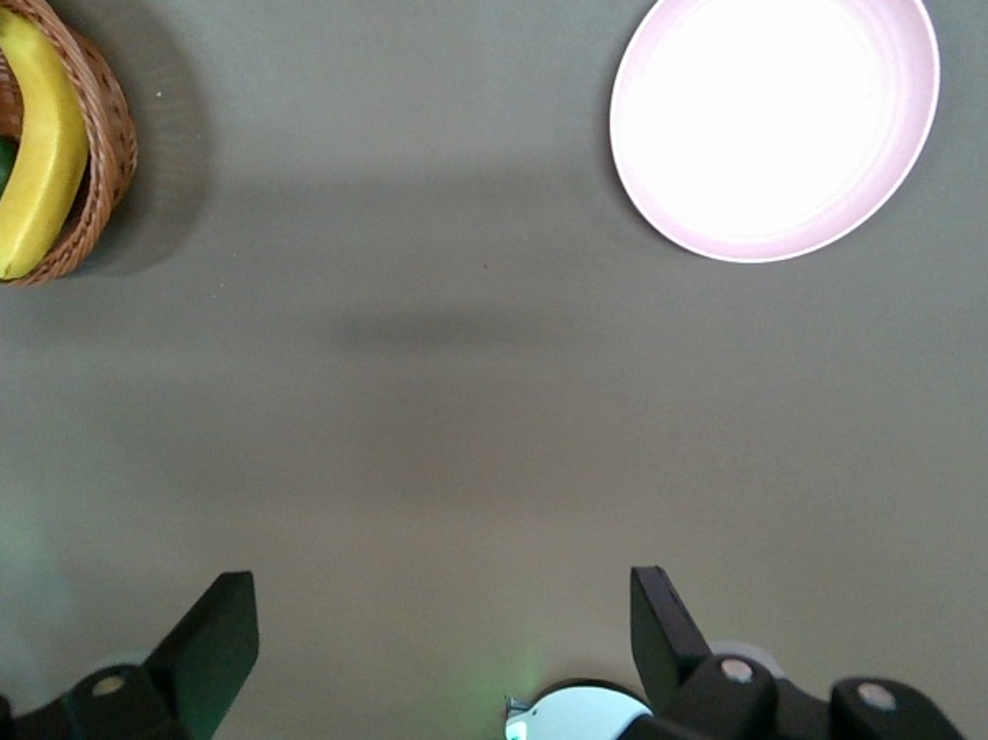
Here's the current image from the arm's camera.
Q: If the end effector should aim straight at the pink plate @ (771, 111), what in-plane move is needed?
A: 20.3 cm to the right / 18.6 cm up
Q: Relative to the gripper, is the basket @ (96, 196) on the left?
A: yes
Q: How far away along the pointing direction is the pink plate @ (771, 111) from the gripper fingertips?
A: 27.5 cm
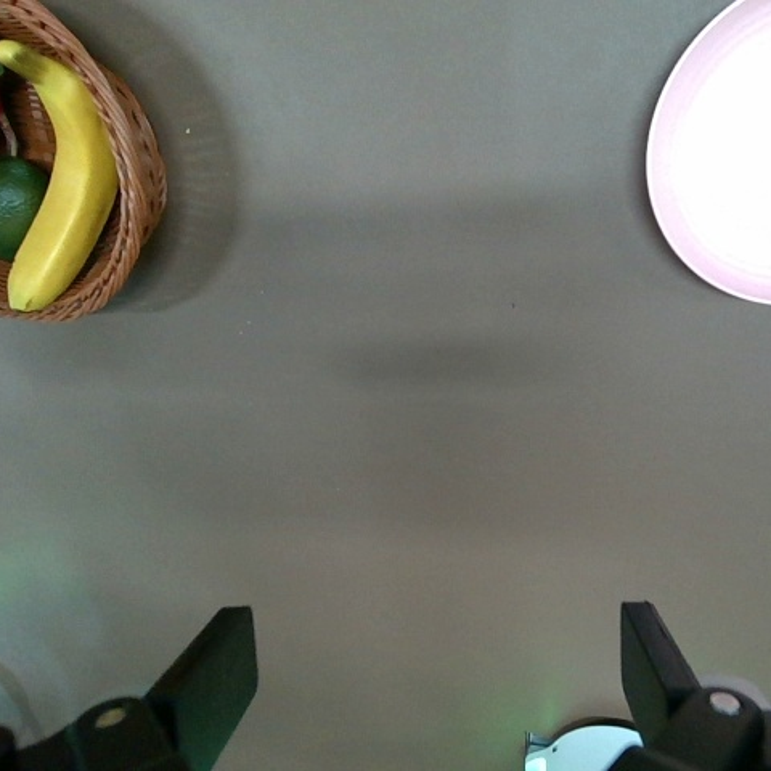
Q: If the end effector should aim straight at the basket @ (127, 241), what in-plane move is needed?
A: 24.4 cm to the left / 13.3 cm up
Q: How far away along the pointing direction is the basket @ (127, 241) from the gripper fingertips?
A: 30.9 cm
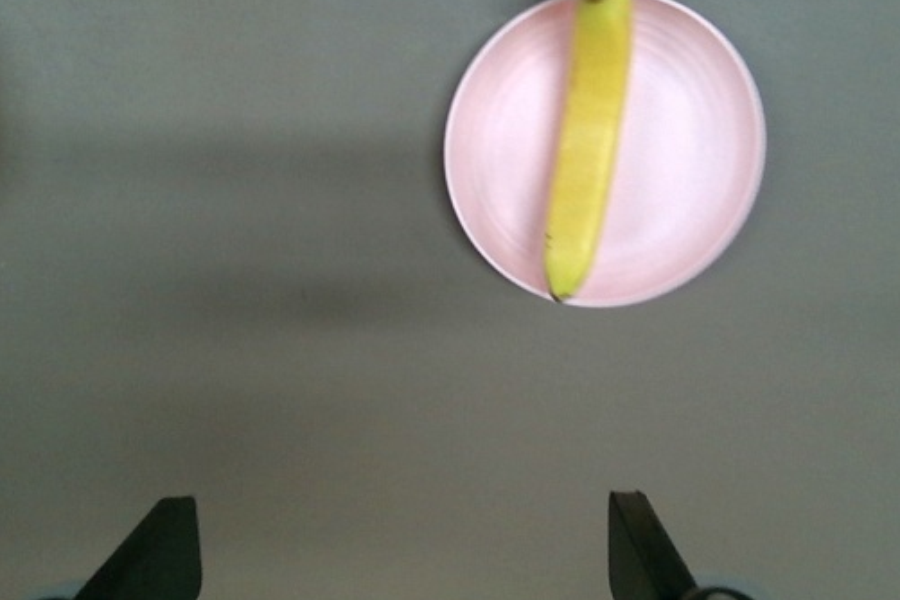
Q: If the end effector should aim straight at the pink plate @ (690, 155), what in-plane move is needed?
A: 17.0 cm to the right / 8.9 cm up
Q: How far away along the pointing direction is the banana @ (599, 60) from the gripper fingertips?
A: 27.5 cm
